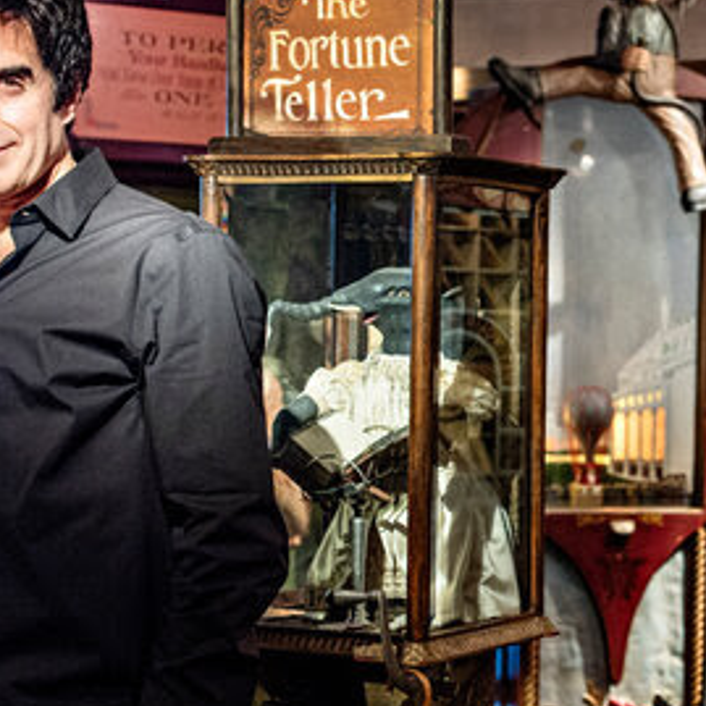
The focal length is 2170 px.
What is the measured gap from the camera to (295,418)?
329 cm

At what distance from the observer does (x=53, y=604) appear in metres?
2.25

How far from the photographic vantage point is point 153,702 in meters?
2.29

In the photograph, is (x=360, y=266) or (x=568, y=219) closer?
(x=360, y=266)

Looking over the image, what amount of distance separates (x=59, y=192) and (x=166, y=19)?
2.42 m

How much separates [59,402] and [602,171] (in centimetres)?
340

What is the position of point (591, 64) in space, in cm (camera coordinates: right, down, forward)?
(59, -71, 540)

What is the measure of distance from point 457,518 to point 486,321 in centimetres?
33

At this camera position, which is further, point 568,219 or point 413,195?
point 568,219

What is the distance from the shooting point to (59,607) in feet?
7.39

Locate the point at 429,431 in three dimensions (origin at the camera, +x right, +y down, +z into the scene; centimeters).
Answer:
(11, 12, 325)

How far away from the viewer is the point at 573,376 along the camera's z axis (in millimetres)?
5558

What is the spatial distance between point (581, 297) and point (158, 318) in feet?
10.8

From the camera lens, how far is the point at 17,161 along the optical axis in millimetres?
2399

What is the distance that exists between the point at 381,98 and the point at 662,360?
245 centimetres

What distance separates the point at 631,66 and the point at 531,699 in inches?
61.8

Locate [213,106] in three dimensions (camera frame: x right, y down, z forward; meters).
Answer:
(-0.31, -0.54, 4.81)

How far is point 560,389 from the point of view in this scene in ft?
18.2

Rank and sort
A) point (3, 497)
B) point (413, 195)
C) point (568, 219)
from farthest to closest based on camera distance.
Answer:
point (568, 219) > point (413, 195) > point (3, 497)

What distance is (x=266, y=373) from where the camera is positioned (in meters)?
3.44

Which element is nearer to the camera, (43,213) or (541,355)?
(43,213)

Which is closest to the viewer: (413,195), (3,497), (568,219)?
(3,497)

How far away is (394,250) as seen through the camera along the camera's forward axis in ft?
10.9
